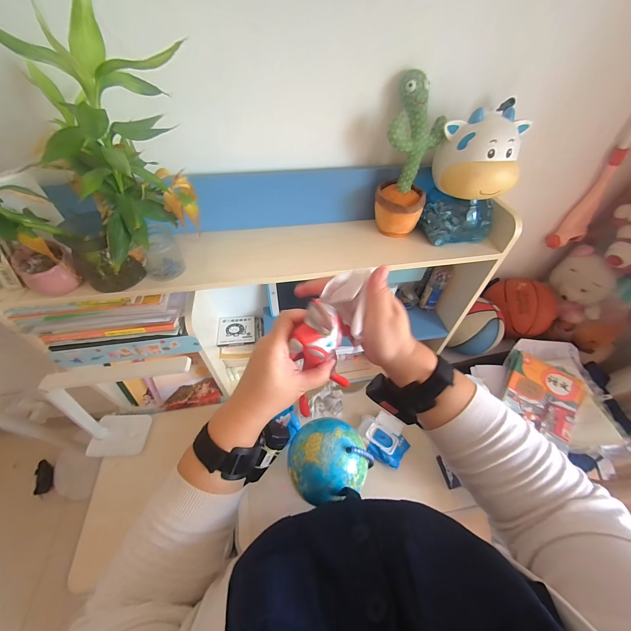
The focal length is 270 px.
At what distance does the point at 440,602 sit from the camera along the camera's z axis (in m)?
0.187

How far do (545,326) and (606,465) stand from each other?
45.3 cm

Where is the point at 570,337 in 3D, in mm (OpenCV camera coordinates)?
(964, 84, 1021)

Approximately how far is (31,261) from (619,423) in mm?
1513

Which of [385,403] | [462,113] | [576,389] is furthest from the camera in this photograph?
[576,389]

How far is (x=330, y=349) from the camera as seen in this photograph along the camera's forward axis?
28.6 cm

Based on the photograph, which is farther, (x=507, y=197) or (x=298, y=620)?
(x=507, y=197)

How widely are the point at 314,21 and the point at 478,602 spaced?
41.08 inches

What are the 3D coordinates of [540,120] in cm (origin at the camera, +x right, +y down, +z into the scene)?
(75.3, -65.2, 90.4)

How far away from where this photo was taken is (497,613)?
176 millimetres

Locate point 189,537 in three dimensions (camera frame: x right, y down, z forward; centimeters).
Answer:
(-12.3, 21.7, 26.3)

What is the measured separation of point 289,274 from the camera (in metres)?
0.813

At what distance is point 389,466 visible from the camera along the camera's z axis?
84.4 cm

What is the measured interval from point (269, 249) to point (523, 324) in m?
0.923

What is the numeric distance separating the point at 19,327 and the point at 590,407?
1539mm

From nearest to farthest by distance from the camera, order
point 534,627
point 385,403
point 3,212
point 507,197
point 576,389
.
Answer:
1. point 534,627
2. point 385,403
3. point 3,212
4. point 576,389
5. point 507,197

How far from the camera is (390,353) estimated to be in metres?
0.288

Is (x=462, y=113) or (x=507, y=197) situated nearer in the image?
(x=462, y=113)

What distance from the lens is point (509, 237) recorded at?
64.5cm

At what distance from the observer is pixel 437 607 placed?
0.184m

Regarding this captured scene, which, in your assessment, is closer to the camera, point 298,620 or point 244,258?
point 298,620

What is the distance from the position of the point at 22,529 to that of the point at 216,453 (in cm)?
213.6

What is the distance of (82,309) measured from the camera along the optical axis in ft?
1.903
